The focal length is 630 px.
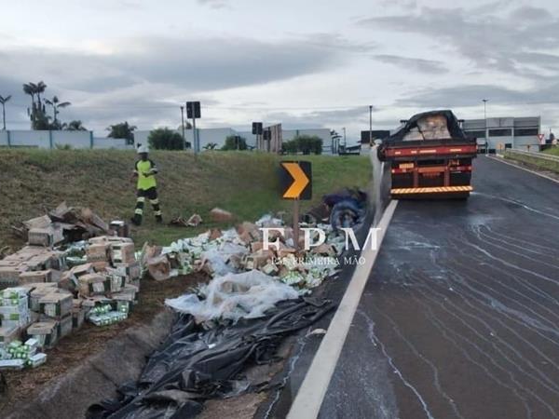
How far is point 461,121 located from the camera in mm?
19667

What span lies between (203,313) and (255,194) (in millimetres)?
7969

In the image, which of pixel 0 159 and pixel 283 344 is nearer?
pixel 283 344

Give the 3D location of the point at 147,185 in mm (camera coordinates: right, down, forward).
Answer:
(-2824, -509, 13381)

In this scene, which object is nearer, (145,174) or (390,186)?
(145,174)

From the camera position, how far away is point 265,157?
56.9 ft

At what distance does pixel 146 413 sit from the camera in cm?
464

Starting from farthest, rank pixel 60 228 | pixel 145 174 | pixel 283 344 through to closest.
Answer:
pixel 145 174 > pixel 60 228 > pixel 283 344

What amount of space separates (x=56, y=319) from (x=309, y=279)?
3.38 metres

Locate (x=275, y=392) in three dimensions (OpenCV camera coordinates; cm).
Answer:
(-3, 135, 464)

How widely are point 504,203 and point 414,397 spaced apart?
12.0m

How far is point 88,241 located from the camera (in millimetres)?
8921

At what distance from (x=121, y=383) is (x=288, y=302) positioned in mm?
2233

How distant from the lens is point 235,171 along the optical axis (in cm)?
1648

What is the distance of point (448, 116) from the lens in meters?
18.4

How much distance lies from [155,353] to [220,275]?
238 centimetres

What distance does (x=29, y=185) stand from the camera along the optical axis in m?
13.2

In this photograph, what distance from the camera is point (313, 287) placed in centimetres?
788

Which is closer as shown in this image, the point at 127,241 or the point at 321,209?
the point at 127,241

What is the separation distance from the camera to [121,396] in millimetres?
5157

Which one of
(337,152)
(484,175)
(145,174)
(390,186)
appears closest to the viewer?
(145,174)

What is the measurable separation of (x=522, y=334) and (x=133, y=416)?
3.45 m

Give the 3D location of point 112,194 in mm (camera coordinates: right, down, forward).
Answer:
(-4069, -374, 15187)
